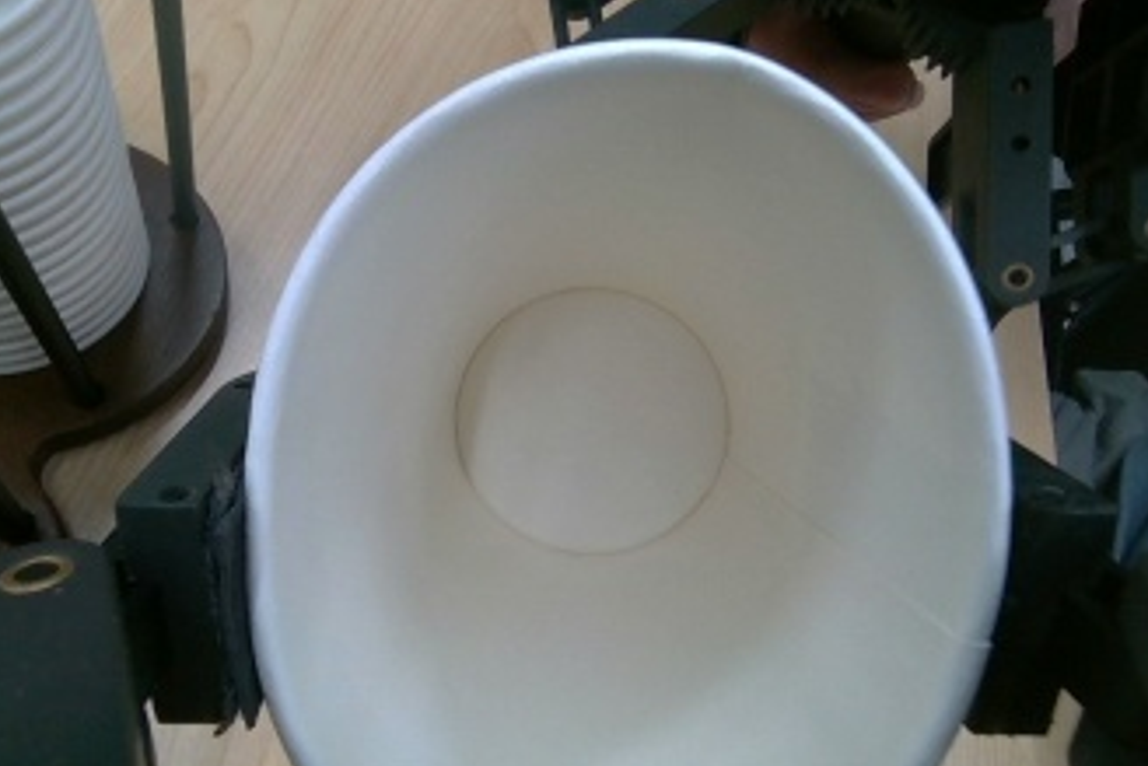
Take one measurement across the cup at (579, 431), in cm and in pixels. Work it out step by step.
Actual size ≈ 7.0 cm
Edge pixels: (253, 431), (1002, 431)
Size in the image = 1002 - 253 = 749 px
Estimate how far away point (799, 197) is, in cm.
7.9
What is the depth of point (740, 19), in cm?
14.5
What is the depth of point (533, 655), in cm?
9.7
